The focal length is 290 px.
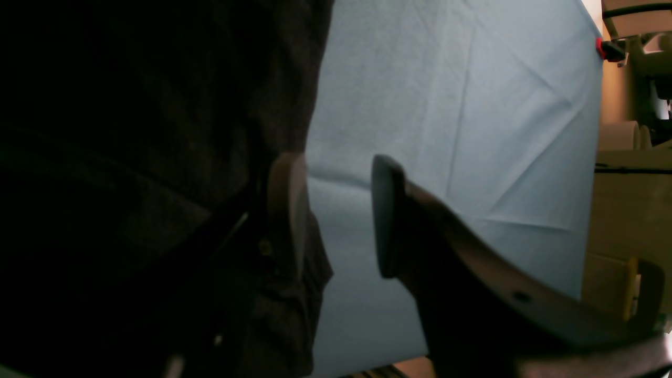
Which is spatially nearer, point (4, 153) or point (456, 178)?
point (4, 153)

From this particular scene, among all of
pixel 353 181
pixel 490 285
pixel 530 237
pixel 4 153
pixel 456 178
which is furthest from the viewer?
pixel 530 237

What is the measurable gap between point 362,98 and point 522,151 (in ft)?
1.092

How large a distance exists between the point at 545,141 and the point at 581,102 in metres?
0.223

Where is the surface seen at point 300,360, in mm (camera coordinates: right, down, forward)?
(-28, 133, 222)

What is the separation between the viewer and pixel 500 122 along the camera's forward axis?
41.0 cm

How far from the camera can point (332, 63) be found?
0.783ft

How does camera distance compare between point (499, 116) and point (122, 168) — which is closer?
point (122, 168)

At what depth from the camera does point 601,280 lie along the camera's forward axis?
1474mm

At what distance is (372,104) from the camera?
268mm

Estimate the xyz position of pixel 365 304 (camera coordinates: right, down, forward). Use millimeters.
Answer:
(27, 111, 276)

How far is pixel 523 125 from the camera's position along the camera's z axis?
1.485 feet

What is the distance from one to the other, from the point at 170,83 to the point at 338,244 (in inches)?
6.75

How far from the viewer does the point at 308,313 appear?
0.747ft

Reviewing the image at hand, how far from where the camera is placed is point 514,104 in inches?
17.07

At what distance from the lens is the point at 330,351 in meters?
0.254

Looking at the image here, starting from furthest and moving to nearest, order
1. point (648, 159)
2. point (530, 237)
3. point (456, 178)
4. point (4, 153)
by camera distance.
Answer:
1. point (648, 159)
2. point (530, 237)
3. point (456, 178)
4. point (4, 153)

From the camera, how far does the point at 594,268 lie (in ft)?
5.085

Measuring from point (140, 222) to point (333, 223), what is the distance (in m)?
0.138

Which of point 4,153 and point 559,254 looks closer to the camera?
point 4,153

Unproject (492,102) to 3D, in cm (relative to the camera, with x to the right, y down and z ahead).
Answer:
(21.5, -12.0, 39.7)

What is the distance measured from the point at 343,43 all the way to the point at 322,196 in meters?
0.132

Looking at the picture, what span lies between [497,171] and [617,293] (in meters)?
1.583
